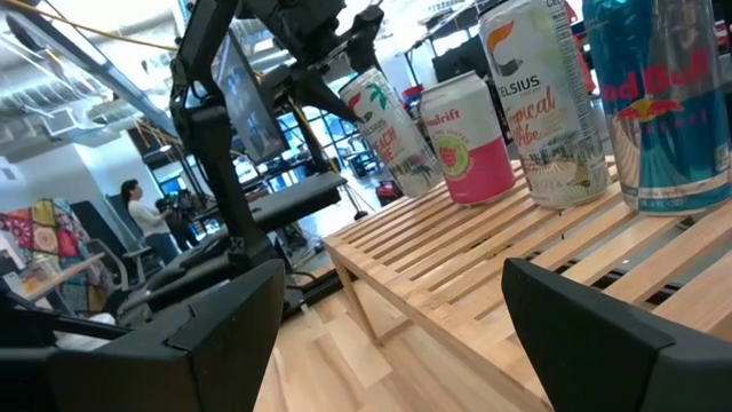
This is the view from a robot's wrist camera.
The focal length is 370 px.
| end effector move to the can at pixel (527, 38) (L/R, U/D, F/B) | Right: 99 mm; up: 76 mm; forward: 173 mm. |
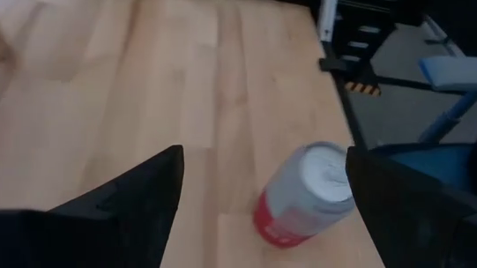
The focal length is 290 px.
| end effector move to the red Spindrift can (L/R, U/D, F/B) | Right: 37 mm; down: 83 mm; forward: 85 mm. |
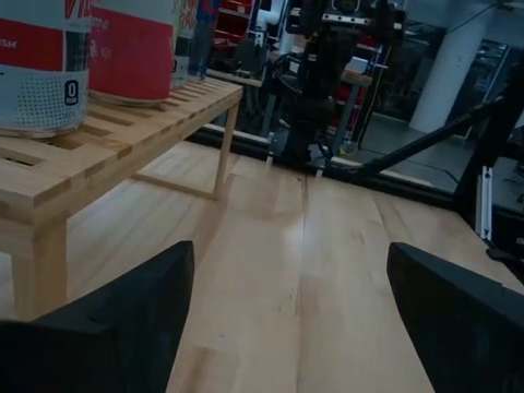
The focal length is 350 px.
| end effector move to the can at pixel (11, 44) (L/R, U/D, F/B) | Left: 110 mm; up: 66 mm; forward: 54 mm. |
